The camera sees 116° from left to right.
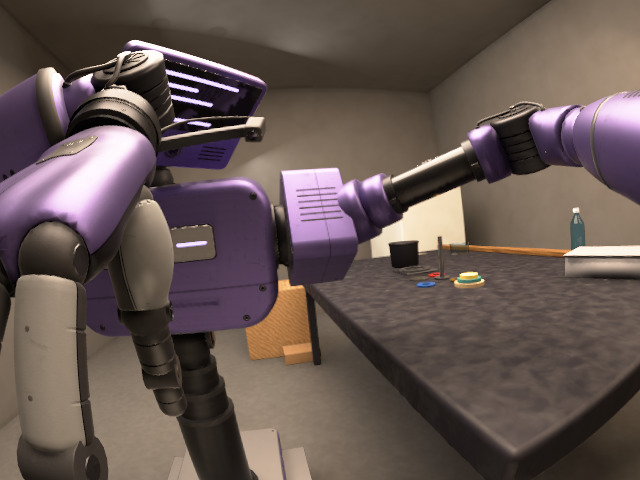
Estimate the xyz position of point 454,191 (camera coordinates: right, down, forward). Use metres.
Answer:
(1.380, -0.498, 3.019)

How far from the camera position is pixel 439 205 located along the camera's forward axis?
2.984m

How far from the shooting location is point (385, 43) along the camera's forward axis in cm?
288.3

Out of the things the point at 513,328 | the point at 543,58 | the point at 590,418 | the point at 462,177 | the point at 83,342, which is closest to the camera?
the point at 83,342

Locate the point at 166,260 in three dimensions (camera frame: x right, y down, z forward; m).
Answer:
(-0.100, 0.013, 0.189)

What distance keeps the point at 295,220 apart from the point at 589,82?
9.269ft

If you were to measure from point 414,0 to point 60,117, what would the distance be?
2.959 meters

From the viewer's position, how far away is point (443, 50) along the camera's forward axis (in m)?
2.986

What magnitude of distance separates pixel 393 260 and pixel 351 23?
7.492 ft

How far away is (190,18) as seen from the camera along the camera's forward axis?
2.092 m

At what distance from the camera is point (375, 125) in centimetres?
411.1

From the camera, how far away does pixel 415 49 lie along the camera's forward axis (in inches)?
118.03

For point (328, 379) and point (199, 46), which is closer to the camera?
point (328, 379)

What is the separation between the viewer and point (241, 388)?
6.688 feet

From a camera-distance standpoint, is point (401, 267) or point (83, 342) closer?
point (83, 342)

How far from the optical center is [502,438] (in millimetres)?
277

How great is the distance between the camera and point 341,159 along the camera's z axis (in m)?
4.024

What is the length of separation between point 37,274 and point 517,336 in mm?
733

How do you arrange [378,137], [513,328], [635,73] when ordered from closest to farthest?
[513,328] → [635,73] → [378,137]

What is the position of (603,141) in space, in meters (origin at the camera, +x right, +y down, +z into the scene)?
(0.309, -0.107, 0.234)

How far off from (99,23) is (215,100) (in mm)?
2538

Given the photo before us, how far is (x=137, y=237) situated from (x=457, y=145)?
4317mm

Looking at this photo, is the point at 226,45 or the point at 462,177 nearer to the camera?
the point at 462,177
